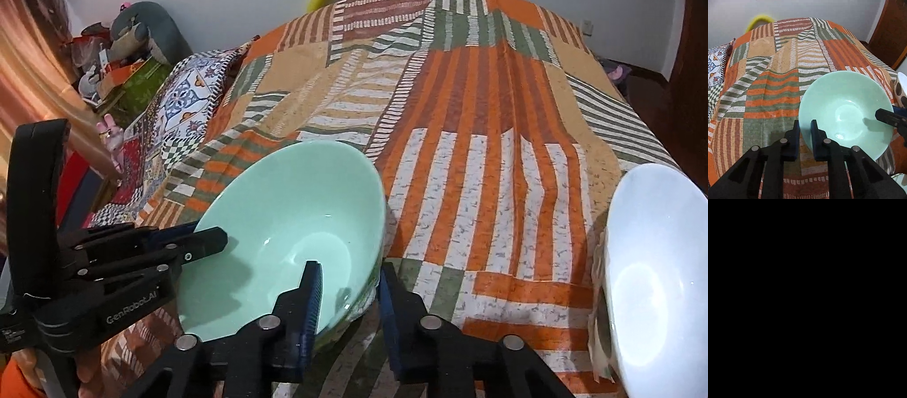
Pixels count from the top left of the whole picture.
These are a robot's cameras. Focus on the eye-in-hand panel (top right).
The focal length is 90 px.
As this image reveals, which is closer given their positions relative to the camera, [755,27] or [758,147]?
[758,147]

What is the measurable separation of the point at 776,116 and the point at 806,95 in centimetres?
6.8

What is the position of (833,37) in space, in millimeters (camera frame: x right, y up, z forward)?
(110, 261, 321)

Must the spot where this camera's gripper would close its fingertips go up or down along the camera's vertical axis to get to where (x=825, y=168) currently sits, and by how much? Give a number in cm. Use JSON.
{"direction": "down", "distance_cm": 7.0}

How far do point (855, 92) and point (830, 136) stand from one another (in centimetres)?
8.6

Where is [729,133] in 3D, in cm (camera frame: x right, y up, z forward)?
(-15.7, -6.7, 13.0)

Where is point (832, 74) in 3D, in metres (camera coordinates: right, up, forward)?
(0.039, 0.040, 0.142)

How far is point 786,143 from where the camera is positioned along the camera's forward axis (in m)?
0.08

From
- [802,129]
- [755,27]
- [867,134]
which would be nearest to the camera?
[802,129]

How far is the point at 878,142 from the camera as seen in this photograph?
107 millimetres

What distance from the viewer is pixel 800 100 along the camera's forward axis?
0.552ft

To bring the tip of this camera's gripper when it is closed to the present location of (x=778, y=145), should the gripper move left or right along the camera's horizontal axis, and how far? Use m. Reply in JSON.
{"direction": "left", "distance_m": 0.023}

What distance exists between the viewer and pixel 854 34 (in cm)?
137.1

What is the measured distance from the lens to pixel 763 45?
0.32 meters

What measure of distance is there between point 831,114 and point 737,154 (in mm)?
188

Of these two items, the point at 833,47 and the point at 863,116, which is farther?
the point at 833,47

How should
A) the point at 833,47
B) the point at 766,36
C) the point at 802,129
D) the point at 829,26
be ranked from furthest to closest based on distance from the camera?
the point at 829,26 → the point at 766,36 → the point at 833,47 → the point at 802,129

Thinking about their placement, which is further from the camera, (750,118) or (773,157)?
(750,118)

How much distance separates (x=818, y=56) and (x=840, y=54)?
71 millimetres

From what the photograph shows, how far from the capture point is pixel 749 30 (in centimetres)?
71.4

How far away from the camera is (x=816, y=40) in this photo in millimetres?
305

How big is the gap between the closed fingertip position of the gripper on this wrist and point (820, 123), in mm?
23

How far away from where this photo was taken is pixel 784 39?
13.58 inches

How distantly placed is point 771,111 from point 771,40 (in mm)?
347

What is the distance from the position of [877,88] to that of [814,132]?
12.5 cm

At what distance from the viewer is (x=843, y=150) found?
6.9 cm

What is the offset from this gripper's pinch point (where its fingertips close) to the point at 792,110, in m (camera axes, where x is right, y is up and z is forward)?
(-0.024, 0.015, 0.028)
